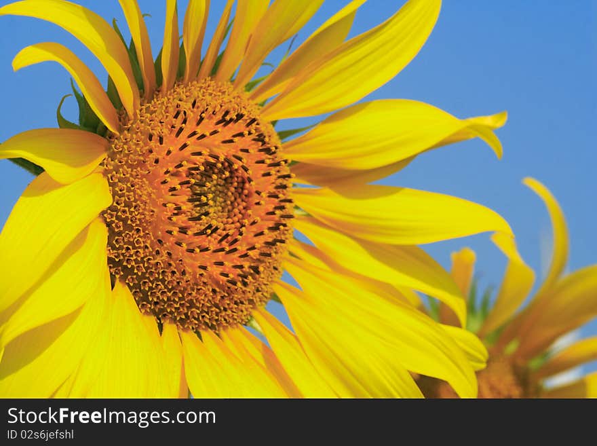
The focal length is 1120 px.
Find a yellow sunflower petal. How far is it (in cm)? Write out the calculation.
Pixel: (380, 134)
Opposite edges: (284, 148), (502, 119)
Apparent size = √((502 - 284)² + (148 - 119)²) = 220 px
Real size ≈ 8.6 cm
Distance = focal length · real size / apparent size = 1120 · 8.6 / 220 = 43.8 cm
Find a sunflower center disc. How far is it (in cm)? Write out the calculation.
Pixel: (199, 207)
Opposite edges: (197, 83), (199, 327)
Apparent size = √((199 - 197)² + (327 - 83)²) = 244 px
Real size ≈ 9.0 cm
Distance = focal length · real size / apparent size = 1120 · 9.0 / 244 = 41.3 cm
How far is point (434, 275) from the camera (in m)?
0.44
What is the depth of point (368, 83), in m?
0.43
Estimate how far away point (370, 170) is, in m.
0.45
